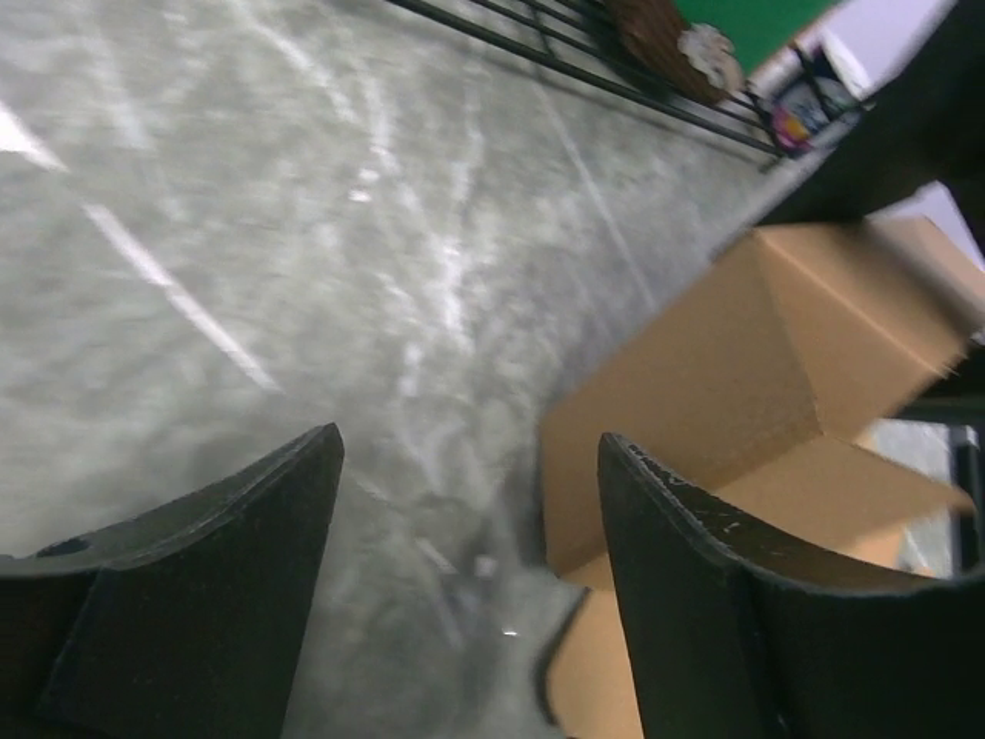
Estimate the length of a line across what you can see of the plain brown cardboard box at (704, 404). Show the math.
Physical size: about 11.0 cm
Edges: (542, 430), (951, 366)
Size in the image = sqrt((951 - 542)^2 + (430 - 366)^2) = 414 px
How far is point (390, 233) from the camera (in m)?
0.196
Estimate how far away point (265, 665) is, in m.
0.104
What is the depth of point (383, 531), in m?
0.158
